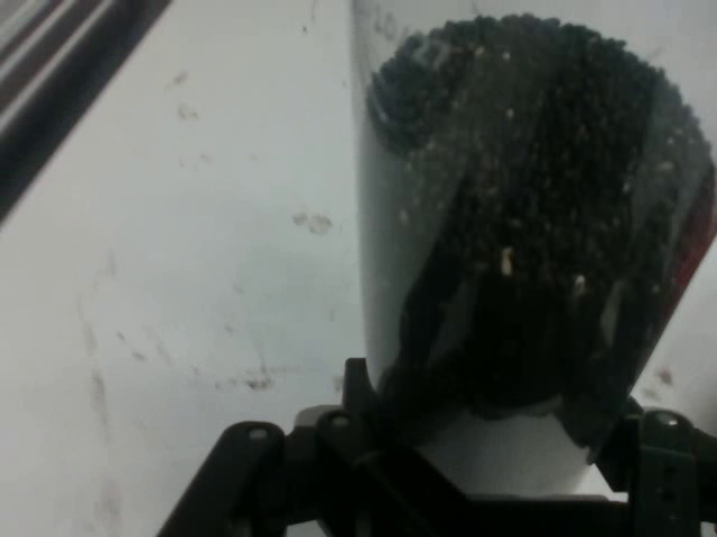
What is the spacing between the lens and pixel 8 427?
26.9 cm

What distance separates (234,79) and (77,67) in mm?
258

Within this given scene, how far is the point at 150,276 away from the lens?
1.052 ft

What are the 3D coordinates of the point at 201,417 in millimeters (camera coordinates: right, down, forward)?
(-63, 60, 271)

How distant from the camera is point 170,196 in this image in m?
0.358

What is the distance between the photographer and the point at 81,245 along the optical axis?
33.5cm

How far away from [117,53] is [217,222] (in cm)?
41.1

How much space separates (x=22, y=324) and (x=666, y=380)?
0.276 m

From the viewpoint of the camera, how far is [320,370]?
0.285m

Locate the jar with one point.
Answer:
[527, 223]

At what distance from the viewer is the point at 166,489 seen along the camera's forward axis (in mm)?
252

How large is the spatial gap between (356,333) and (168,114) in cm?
19.8

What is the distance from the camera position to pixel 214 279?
1.049 feet

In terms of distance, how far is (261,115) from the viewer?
1.332 ft

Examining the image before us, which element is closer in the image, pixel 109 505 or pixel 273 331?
pixel 109 505

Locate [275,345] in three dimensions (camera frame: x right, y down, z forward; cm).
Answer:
(-3.6, 3.4, 29.4)

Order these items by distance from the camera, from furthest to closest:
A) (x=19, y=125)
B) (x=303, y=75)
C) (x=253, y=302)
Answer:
(x=19, y=125) > (x=303, y=75) > (x=253, y=302)

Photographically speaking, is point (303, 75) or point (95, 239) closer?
point (95, 239)
